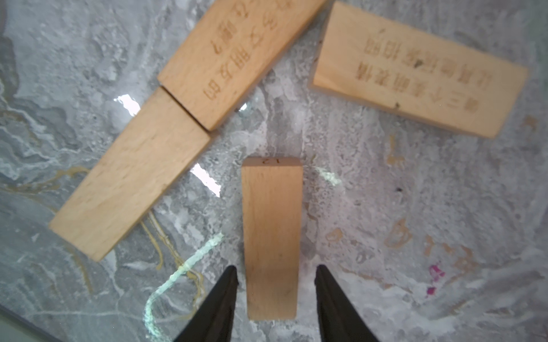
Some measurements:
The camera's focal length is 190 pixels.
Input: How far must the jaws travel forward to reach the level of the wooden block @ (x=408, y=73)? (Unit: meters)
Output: About 0.012 m, forward only.
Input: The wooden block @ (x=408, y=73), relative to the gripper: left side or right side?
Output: Right, I think.
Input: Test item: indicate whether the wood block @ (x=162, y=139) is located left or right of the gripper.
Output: The wood block @ (x=162, y=139)? left.
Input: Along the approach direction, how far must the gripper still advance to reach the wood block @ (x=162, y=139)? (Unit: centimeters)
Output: 0.5 cm ahead.
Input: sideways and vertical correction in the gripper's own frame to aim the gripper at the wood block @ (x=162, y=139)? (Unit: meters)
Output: It's 0.042 m to the left and 0.065 m up in the gripper's frame.
